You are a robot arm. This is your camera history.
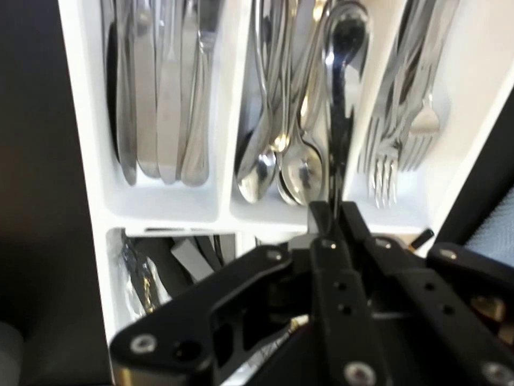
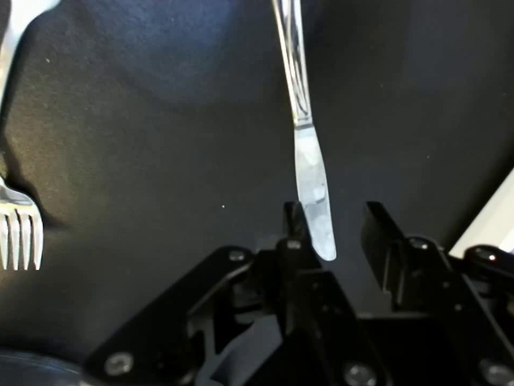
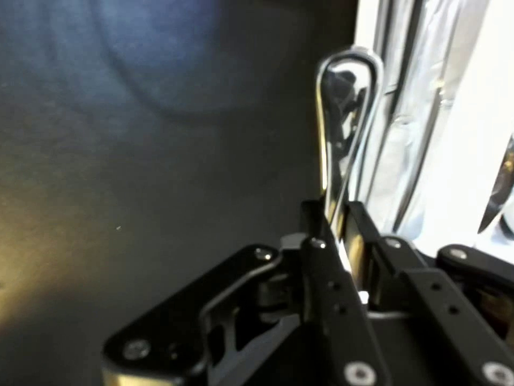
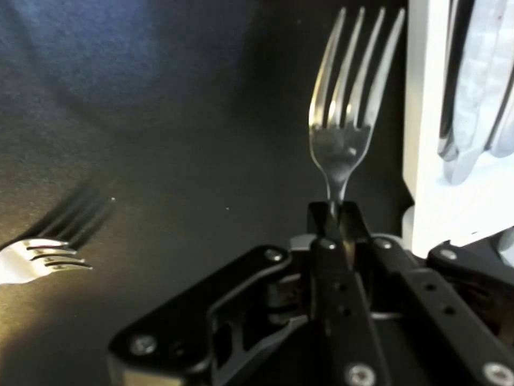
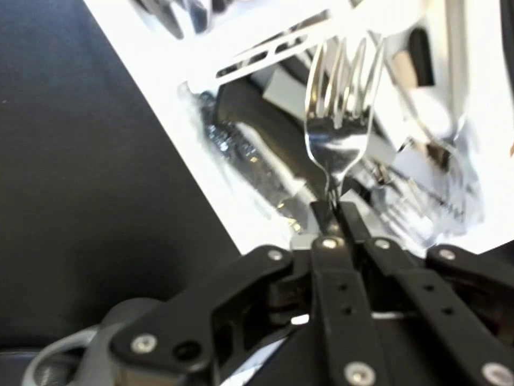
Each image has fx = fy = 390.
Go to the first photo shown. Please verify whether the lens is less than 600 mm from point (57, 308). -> Yep
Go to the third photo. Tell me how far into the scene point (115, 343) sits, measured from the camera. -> The distance between the lens and point (115, 343) is 86 mm.
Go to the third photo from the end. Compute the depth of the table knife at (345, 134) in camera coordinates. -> Seen from the camera, the table knife at (345, 134) lies at a depth of 150 mm.
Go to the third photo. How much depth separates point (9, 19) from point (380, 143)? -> The front-to-back separation from point (9, 19) back to point (380, 143) is 45 mm.
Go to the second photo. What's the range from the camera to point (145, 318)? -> The camera depth at point (145, 318) is 94 mm.
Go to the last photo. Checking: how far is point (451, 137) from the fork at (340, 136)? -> The real-world distance between point (451, 137) and the fork at (340, 136) is approximately 156 mm.
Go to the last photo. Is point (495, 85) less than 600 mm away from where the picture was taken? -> Yep
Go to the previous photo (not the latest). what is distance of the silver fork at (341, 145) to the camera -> The picture puts the silver fork at (341, 145) at a depth of 154 mm.
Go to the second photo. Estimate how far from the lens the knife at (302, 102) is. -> From the lens, the knife at (302, 102) is about 202 mm away.
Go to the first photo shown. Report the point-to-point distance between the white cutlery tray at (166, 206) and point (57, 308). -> The distance of the white cutlery tray at (166, 206) from point (57, 308) is about 189 mm.
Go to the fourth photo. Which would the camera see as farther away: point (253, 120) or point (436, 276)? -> Of the two, point (253, 120) and point (436, 276), the farther is point (253, 120).
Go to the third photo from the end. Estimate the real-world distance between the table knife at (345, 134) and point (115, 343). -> A string stretched from the table knife at (345, 134) to point (115, 343) would measure 107 mm.
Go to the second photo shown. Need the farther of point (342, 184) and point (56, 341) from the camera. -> Between point (342, 184) and point (56, 341), the one lying at greater depth is point (56, 341).
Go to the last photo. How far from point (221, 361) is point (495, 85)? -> In the real scene, point (495, 85) and point (221, 361) are separated by 245 mm, point to point.
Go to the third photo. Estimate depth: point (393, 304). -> Looking through the camera, point (393, 304) is about 108 mm away.
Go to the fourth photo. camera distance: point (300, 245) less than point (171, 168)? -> Yep
